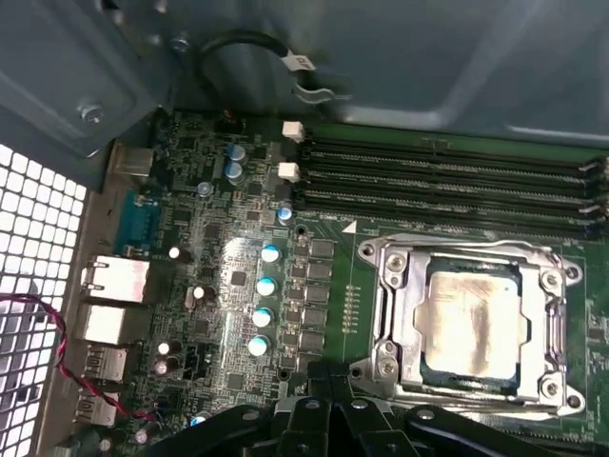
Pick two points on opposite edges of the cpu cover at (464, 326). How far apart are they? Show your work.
Real size ≈ 8.4 cm
Endpoints: (373, 320), (565, 333)
Size in pixels = √((565 - 373)² + (333 - 320)²) = 192 px
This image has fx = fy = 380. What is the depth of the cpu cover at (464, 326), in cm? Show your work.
Distance = focal length × real size / size in pixels = 380 × 8.4 / 192 = 16.6 cm
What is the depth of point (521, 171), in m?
0.181
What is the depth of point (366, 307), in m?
0.173
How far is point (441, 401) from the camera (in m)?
0.161
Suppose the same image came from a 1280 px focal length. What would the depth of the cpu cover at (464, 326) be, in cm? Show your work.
Distance = focal length × real size / size in pixels = 1280 × 8.4 / 192 = 56.0 cm
